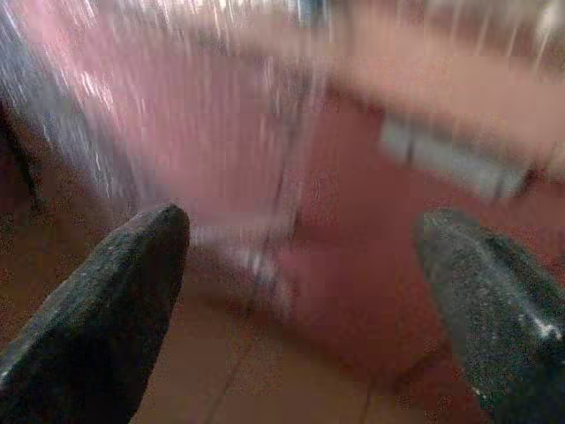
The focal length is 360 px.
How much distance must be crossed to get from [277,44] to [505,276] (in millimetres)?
269

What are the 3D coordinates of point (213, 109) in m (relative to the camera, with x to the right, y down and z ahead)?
(-0.069, -0.096, 0.356)

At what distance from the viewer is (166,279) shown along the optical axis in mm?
83

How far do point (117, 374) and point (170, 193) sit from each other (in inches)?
17.34

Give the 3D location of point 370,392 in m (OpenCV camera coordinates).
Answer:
(0.208, 0.441, 0.833)

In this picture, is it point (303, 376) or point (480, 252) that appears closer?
point (480, 252)

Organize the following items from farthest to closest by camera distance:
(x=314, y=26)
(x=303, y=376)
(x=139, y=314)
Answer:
1. (x=303, y=376)
2. (x=314, y=26)
3. (x=139, y=314)

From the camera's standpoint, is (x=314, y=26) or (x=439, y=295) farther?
(x=314, y=26)

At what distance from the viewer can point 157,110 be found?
1.274ft

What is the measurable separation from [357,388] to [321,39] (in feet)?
2.65

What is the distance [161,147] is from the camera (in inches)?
16.70

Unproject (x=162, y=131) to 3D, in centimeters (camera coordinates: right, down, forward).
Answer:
(-13.6, -8.6, 40.5)

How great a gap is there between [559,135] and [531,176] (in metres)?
0.04

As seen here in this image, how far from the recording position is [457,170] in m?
0.32

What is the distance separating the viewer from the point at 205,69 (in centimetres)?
33.0

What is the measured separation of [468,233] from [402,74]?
233 millimetres

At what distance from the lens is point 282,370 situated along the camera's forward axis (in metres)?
0.83

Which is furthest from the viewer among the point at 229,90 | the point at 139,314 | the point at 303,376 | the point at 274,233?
the point at 303,376

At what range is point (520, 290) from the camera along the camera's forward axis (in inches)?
2.49

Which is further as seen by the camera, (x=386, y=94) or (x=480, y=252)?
(x=386, y=94)

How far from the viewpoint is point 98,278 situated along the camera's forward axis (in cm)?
6.3

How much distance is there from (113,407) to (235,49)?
297 millimetres

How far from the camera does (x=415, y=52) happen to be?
26.2 centimetres
